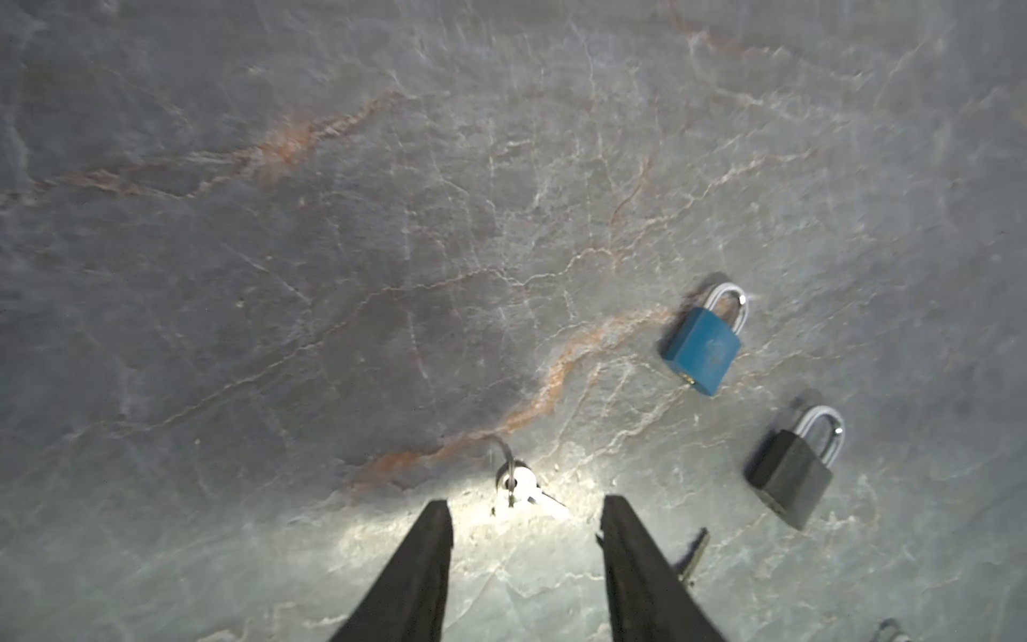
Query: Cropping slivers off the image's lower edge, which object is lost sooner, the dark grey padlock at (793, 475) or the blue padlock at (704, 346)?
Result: the dark grey padlock
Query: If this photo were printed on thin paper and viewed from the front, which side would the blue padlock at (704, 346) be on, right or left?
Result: right
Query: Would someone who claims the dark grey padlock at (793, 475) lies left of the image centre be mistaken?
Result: yes
